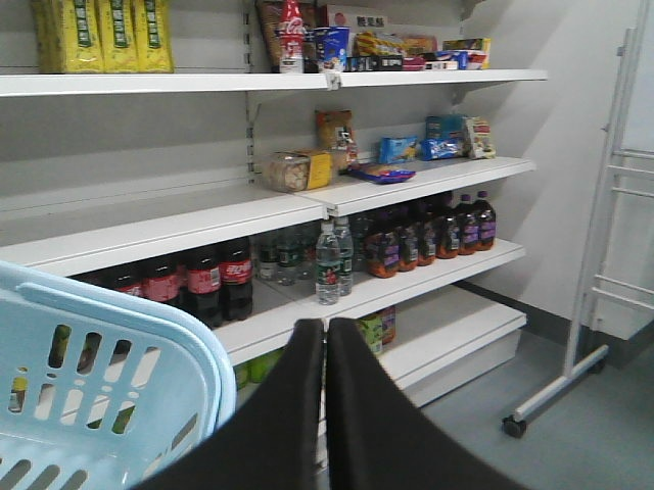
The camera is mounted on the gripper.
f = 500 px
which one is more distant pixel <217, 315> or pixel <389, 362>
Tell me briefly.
Comparing pixel <217, 315> with pixel <389, 362>, the object at greater depth is pixel <389, 362>.
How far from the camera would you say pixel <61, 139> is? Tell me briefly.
From the lens, pixel <61, 139> is about 1.11 m away.
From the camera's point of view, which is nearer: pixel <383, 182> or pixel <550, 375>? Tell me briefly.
Of pixel <383, 182> and pixel <550, 375>, the lower depth value goes to pixel <383, 182>.
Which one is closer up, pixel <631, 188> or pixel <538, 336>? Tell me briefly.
The nearer to the camera, of pixel <631, 188> and pixel <538, 336>, is pixel <631, 188>.
